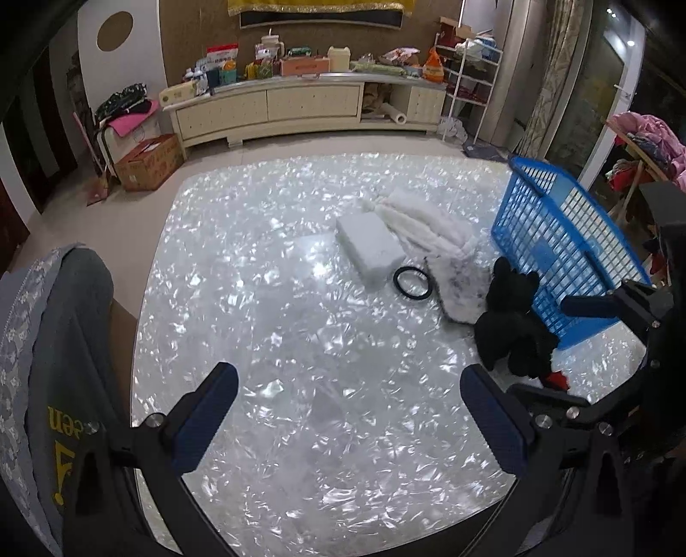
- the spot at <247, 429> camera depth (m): 0.199
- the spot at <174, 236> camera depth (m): 0.324
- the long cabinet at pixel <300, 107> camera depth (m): 1.257
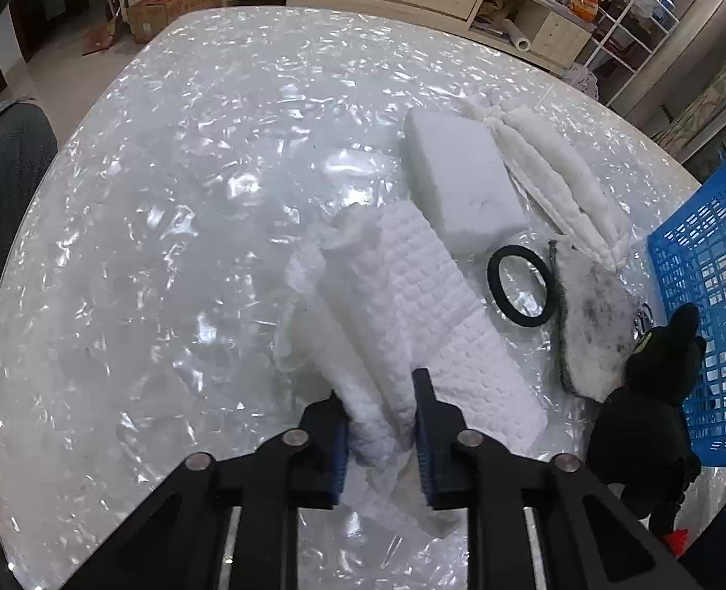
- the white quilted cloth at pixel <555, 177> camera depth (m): 0.184
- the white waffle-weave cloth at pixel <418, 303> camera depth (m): 0.118
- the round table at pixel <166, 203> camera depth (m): 0.148
